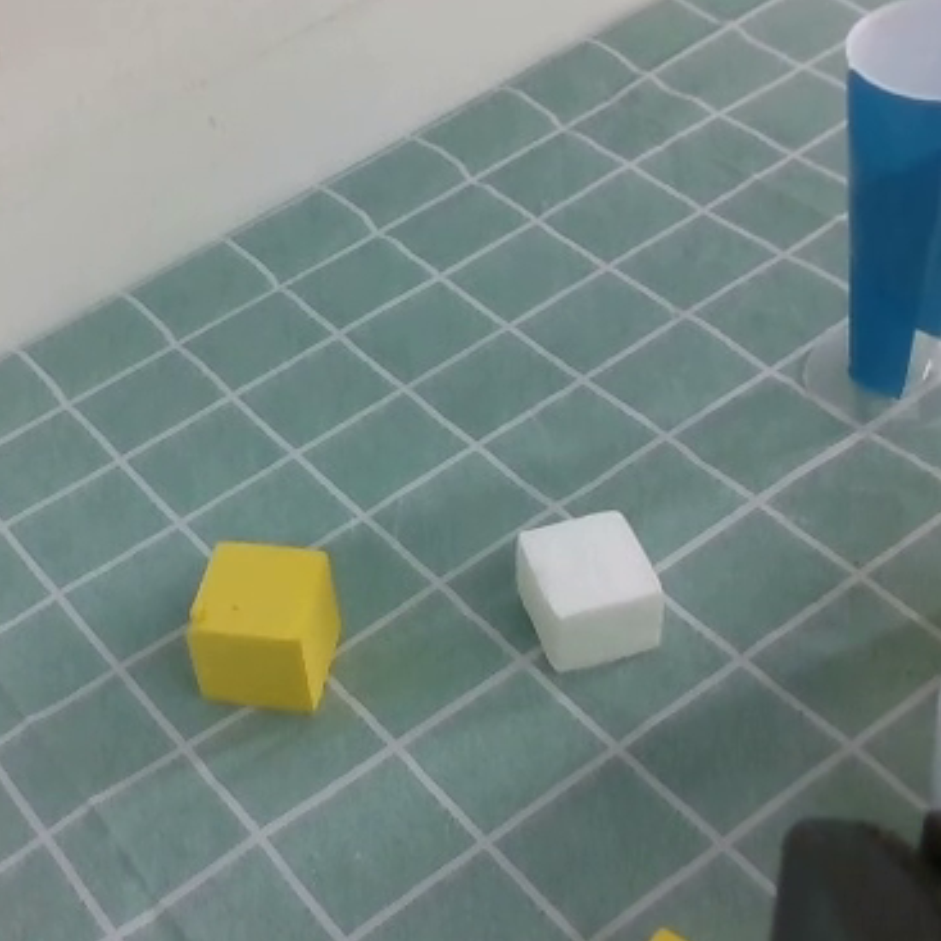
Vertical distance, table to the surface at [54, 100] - 89 mm
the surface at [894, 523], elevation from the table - 0 mm
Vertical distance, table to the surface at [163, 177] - 38 mm
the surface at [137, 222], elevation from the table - 25 mm
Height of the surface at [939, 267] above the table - 59 mm
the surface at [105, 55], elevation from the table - 96 mm
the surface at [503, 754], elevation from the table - 0 mm
